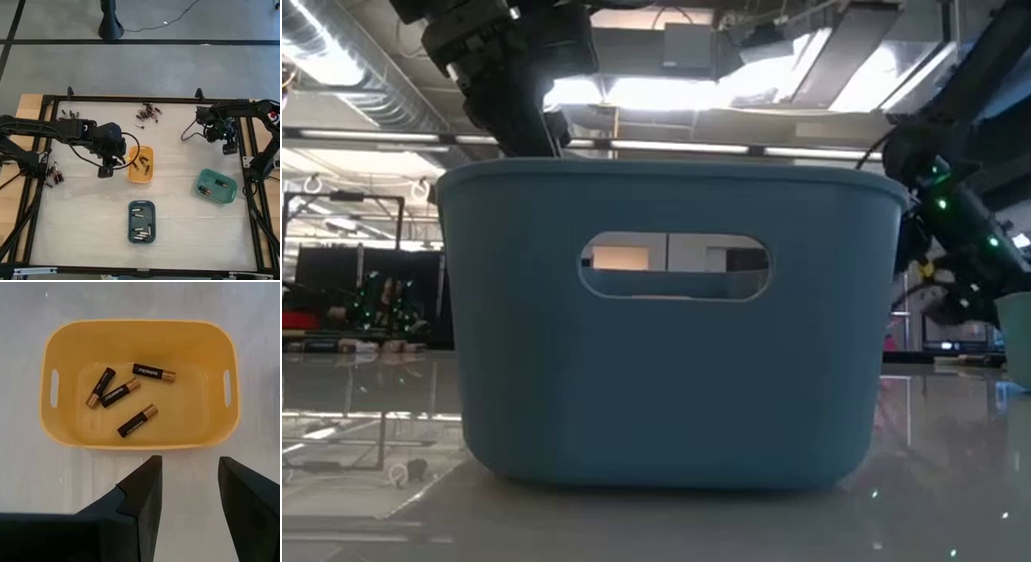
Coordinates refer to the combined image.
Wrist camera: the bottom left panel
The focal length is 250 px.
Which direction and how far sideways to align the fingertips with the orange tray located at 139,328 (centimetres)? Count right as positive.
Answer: -2.8
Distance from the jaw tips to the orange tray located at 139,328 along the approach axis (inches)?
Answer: 5.3
